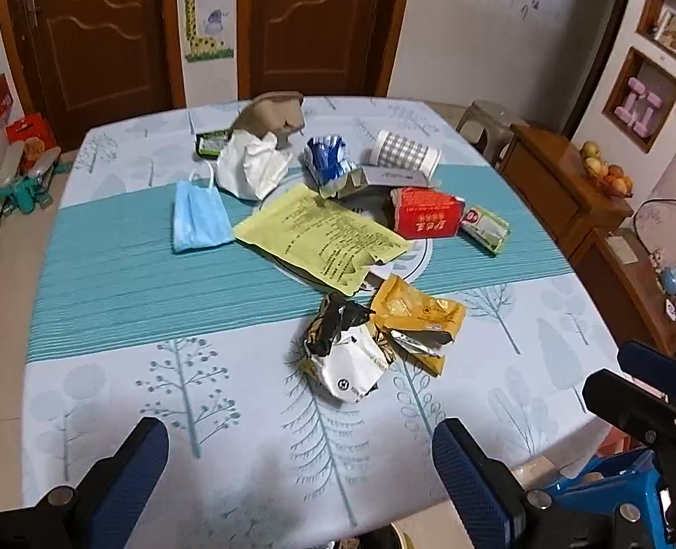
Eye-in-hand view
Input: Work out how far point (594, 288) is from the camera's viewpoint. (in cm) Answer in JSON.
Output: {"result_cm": 116.6}
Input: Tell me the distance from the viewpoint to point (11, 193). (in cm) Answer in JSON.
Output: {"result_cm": 114.0}
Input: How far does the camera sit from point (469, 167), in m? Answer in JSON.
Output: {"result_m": 0.549}
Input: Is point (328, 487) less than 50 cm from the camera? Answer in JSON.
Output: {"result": true}
